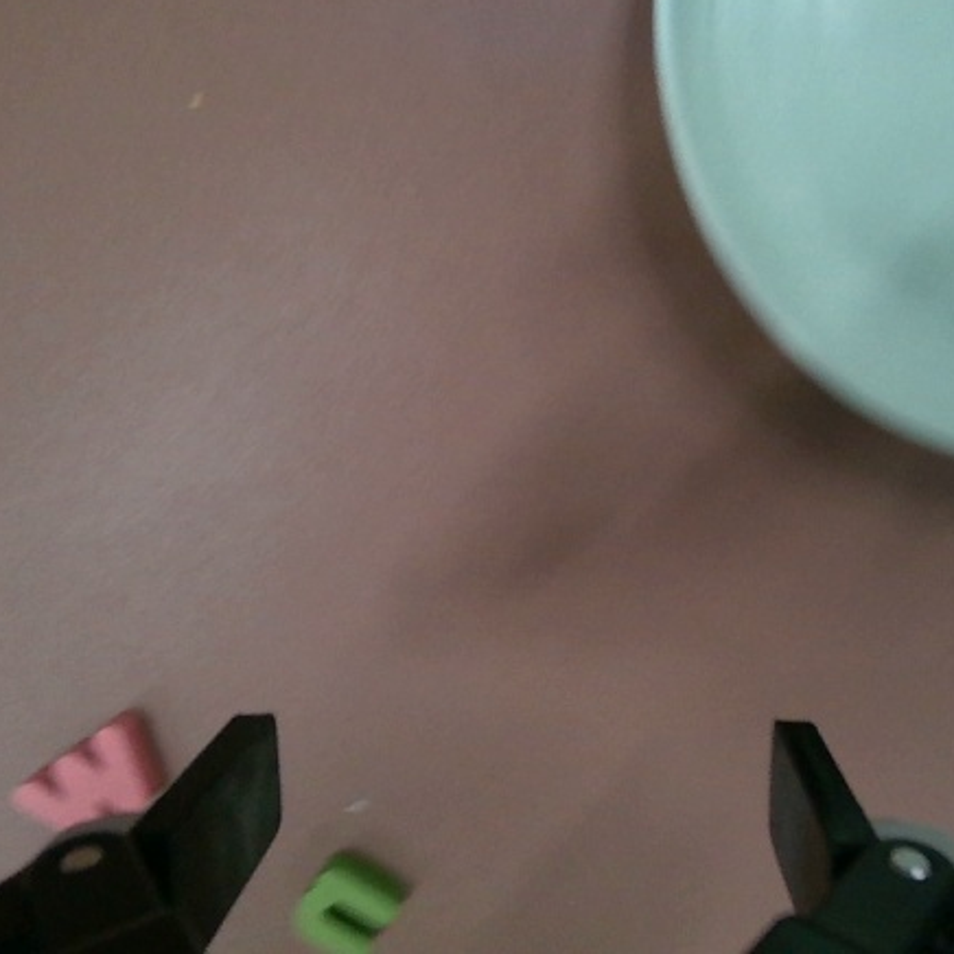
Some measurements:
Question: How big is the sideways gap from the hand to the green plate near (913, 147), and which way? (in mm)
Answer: Right 89 mm

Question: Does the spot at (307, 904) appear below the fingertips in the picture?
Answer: Yes

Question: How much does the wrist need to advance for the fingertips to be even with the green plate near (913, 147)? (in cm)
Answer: ~5 cm

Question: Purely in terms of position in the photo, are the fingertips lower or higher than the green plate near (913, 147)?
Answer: Lower

